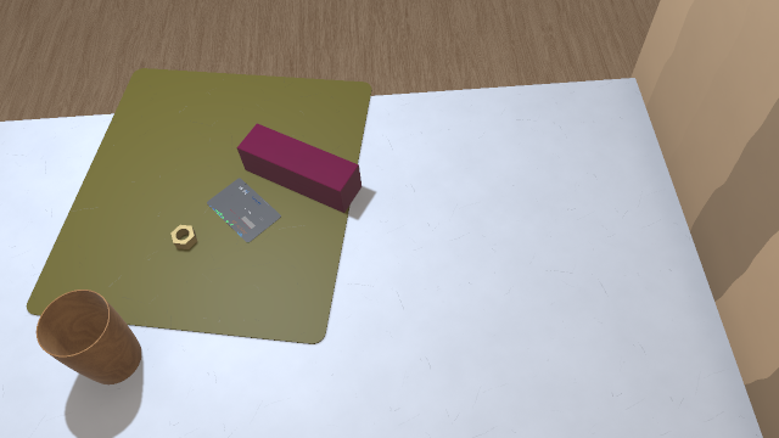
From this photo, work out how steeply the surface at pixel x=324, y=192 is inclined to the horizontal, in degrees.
~90 deg
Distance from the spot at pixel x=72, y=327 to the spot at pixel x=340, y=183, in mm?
~328 mm
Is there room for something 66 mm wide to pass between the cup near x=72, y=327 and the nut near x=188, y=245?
Yes
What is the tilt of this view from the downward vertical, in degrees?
~32 deg
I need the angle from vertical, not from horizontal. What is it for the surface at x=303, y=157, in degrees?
~90 deg
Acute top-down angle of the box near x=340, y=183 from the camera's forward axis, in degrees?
~58 deg
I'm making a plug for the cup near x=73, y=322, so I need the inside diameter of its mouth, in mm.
~68 mm
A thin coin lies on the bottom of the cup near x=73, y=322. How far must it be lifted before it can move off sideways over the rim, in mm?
~98 mm
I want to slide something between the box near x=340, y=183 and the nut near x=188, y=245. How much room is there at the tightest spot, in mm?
~105 mm
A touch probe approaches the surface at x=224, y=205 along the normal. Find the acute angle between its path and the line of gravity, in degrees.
~0 deg
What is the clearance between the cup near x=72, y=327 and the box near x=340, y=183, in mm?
~242 mm
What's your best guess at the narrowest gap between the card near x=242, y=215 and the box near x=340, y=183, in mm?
~14 mm
